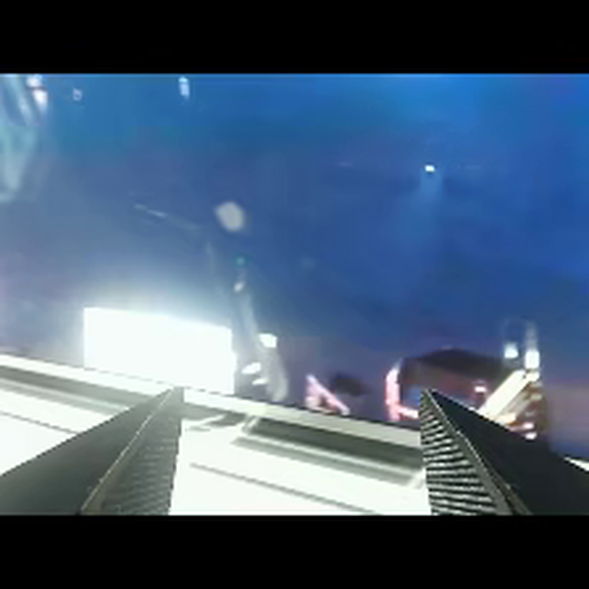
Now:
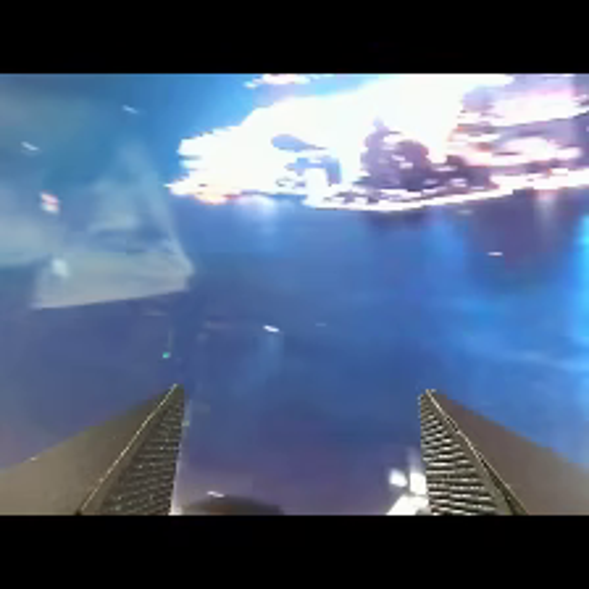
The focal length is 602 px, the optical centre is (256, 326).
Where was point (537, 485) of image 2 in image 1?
on the gripper
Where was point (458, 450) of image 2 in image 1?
on the gripper
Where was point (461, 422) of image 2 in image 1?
on the gripper
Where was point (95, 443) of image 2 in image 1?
on the gripper
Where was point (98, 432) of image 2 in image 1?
on the gripper
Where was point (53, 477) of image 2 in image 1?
on the gripper
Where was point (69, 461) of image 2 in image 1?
on the gripper
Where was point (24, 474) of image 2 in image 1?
on the gripper
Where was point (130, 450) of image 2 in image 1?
on the gripper
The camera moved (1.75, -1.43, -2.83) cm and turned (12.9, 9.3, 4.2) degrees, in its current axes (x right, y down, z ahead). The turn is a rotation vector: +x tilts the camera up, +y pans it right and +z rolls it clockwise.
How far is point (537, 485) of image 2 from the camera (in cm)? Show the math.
Same point in image 1: it moves with the camera, so can't triangulate
Estimated depth ~ 11.6 cm
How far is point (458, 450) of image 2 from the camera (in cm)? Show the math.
Same point in image 1: it moves with the camera, so can't triangulate
Estimated depth ~ 14.7 cm
